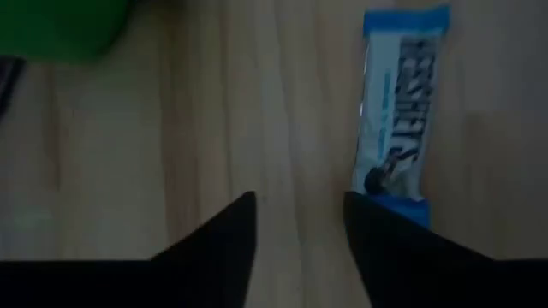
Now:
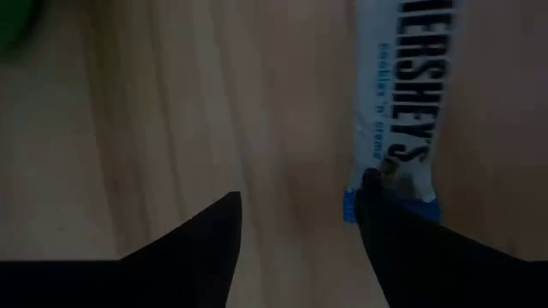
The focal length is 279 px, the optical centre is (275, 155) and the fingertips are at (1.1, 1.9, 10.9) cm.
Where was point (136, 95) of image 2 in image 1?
[202, 98]
